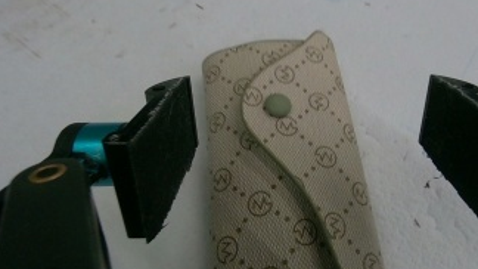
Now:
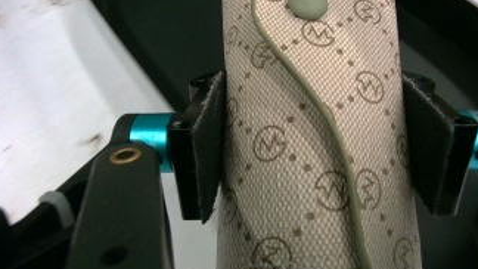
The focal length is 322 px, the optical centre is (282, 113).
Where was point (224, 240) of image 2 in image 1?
on the gripper
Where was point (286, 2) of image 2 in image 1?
moved
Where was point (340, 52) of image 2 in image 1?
moved
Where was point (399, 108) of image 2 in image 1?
moved
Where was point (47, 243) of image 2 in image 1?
on the gripper
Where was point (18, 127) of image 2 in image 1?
out of view
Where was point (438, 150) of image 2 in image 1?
on the gripper
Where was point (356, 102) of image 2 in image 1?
moved
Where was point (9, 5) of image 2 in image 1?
out of view
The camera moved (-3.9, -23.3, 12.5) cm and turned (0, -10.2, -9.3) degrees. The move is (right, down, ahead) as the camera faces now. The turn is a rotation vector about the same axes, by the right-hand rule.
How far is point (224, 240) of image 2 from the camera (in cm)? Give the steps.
Same point in image 1: it moves with the camera, so can't triangulate
Depth by eye ≈ 8.7 cm
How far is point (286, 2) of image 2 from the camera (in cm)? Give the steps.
Same point in image 1: it moved, so can't triangulate
Depth by eye ≈ 9.3 cm
